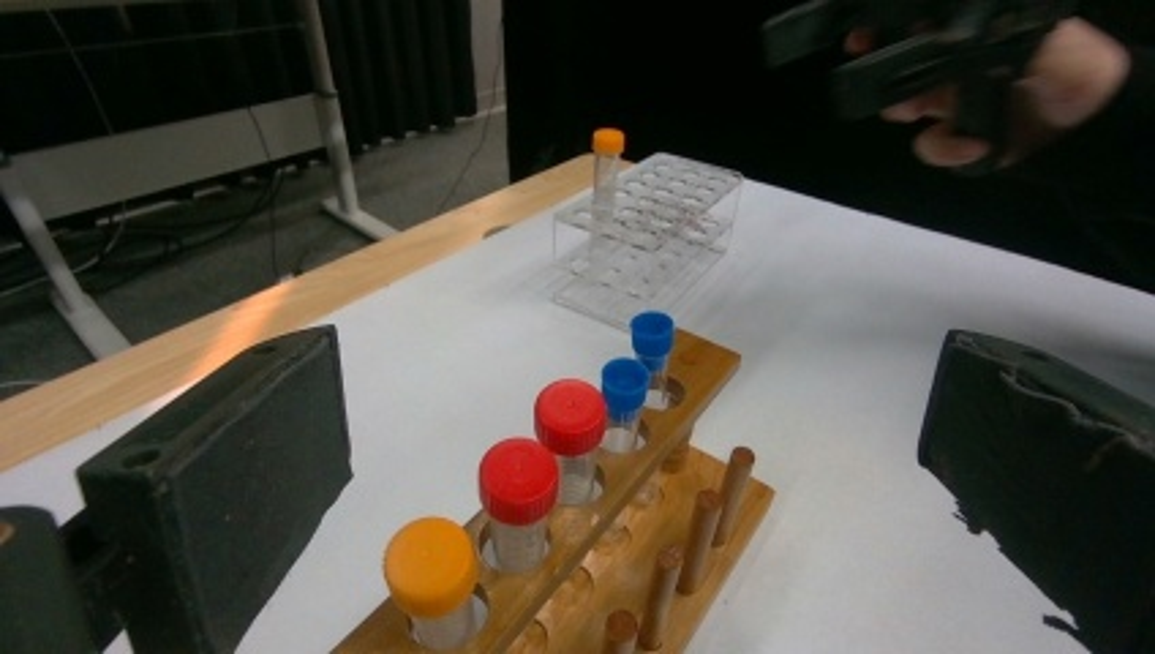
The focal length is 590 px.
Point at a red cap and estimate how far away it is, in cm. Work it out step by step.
Position in the image: (570, 401)
Edge pixels: (570, 380), (570, 453)
Size in the image = 453 − 380 = 73 px
Physical size ≈ 2.2 cm
Distance = focal length × physical size / size in the image = 590 × 2.2 / 73 = 17.8 cm
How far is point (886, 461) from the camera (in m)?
0.333
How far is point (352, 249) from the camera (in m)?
1.780
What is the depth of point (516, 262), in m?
0.499
